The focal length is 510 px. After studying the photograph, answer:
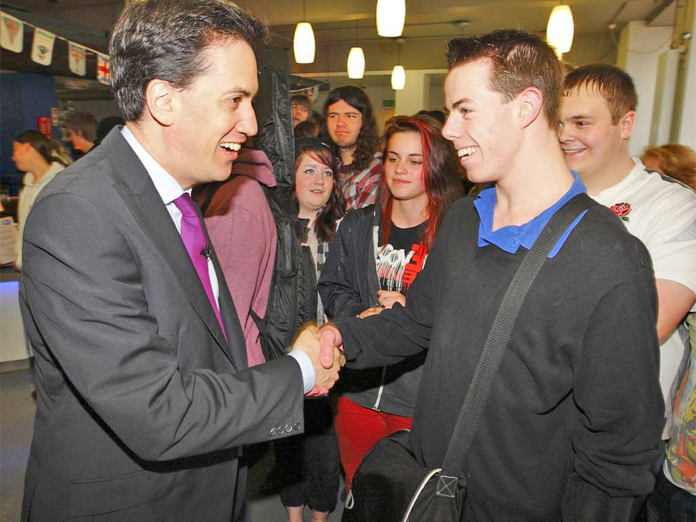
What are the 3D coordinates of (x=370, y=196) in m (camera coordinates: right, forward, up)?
(0.13, 2.81, 0.36)

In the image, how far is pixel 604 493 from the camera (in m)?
1.16

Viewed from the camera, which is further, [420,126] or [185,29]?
[420,126]

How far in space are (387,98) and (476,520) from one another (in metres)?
13.4

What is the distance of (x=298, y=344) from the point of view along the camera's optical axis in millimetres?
1505

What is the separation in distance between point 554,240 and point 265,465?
258 cm

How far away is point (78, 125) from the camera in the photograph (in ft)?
16.7

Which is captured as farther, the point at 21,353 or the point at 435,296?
the point at 21,353

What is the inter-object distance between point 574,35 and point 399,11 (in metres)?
6.81

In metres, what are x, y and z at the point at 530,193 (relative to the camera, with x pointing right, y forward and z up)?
(0.47, 1.31, 0.17)

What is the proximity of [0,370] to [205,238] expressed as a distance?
4.20 metres

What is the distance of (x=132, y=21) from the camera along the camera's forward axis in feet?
4.05

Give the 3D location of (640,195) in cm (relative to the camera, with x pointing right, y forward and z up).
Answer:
(102, 177, 23)

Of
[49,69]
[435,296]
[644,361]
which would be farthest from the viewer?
[49,69]

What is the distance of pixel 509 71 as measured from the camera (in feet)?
4.24

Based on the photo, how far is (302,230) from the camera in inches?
107

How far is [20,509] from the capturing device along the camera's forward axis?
2.64m

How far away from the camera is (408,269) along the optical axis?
2.27m

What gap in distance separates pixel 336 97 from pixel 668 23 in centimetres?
818

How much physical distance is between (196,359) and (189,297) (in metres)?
0.15

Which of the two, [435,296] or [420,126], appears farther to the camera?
[420,126]

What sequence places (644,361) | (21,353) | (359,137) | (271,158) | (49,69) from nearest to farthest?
(644,361), (271,158), (359,137), (21,353), (49,69)

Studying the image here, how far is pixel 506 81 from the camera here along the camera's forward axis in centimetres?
129
